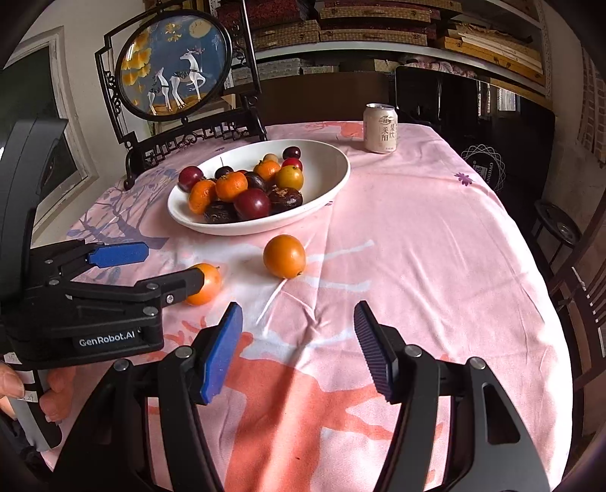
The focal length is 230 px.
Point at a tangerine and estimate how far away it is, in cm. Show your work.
Position in the image: (230, 185)
Edge pixels: (217, 197), (243, 174)
Apparent span = sqrt((243 - 217)^2 + (197 - 174)^2) = 35 px
Real span: about 3.8 cm
Distance from the camera = focal length * real span / apparent span = 230 * 3.8 / 35 = 25.0 cm
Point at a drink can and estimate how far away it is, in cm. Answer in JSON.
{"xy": [379, 117], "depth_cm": 34.7}
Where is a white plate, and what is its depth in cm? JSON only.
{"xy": [327, 168], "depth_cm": 32.7}
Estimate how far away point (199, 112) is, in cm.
110.8
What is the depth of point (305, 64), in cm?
100.5
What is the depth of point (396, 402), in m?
0.063
